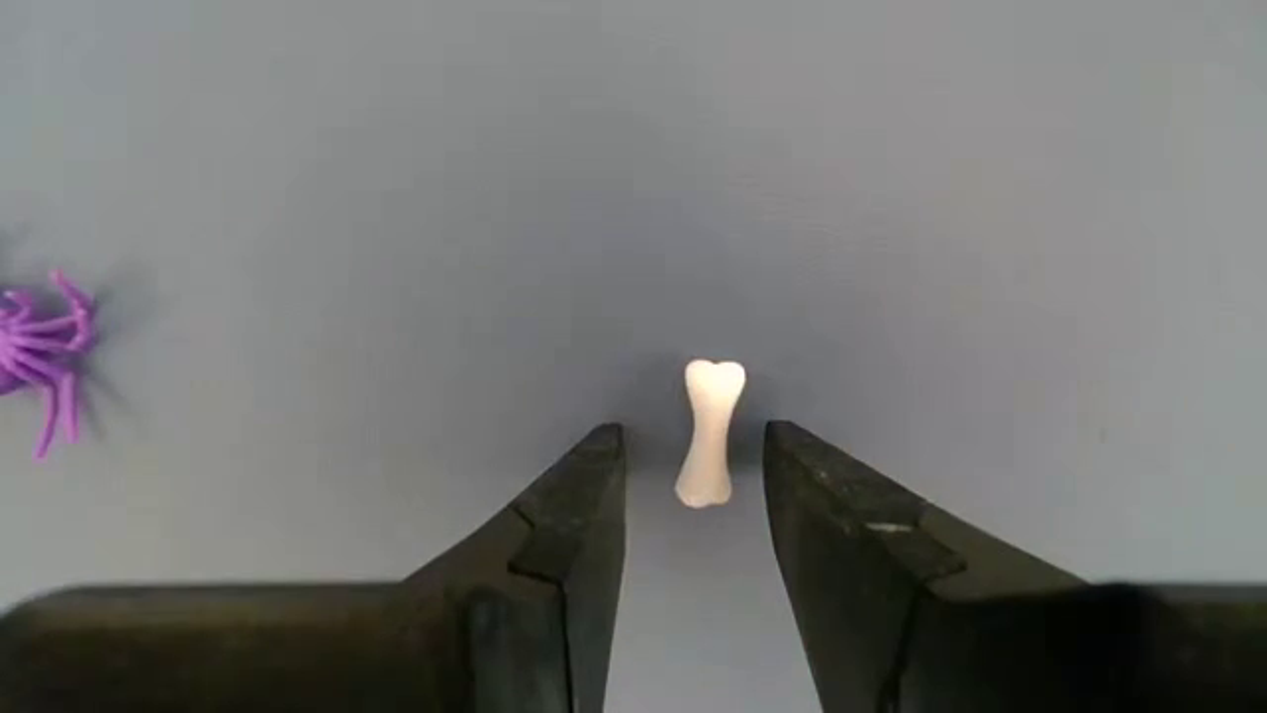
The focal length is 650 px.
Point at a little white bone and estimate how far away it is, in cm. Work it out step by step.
Pixel: (707, 430)
Edges: (705, 507), (715, 360)
Apparent span = √((715 − 705)² + (507 − 360)²) = 147 px
True span ≈ 2.5 cm
Distance from the camera = focal length × true span ÷ apparent span = 650 × 2.5 ÷ 147 = 11.1 cm
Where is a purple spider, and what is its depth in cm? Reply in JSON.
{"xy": [40, 357], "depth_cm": 9.9}
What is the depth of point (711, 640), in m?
0.120
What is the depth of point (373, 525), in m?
0.111
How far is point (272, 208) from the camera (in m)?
0.096
